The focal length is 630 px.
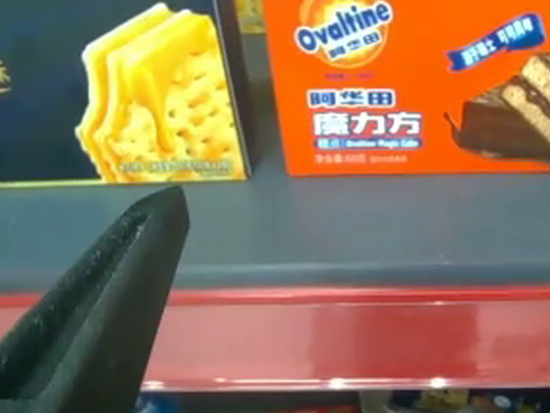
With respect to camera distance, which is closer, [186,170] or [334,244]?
[334,244]

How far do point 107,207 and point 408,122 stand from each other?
0.144m

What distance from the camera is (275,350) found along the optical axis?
252 millimetres

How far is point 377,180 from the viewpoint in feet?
0.974

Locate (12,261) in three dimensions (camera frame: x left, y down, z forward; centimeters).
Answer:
(10.8, 2.4, 28.5)

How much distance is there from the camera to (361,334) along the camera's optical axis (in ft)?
0.800

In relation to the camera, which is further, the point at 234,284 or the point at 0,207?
the point at 0,207

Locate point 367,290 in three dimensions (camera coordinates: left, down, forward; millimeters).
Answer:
(-36, 32, 241)

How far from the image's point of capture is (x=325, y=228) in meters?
0.273

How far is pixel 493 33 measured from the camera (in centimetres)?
25.1

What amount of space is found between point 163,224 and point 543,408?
0.516 meters

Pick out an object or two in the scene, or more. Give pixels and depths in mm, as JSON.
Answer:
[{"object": "orange box", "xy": [489, 53], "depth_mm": 255}, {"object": "black box", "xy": [26, 70], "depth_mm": 293}]

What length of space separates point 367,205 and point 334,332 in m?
0.064

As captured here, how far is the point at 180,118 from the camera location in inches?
11.60

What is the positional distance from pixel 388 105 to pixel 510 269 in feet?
0.296

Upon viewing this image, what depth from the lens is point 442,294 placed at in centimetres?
23.4

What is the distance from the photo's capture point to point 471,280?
0.792 ft
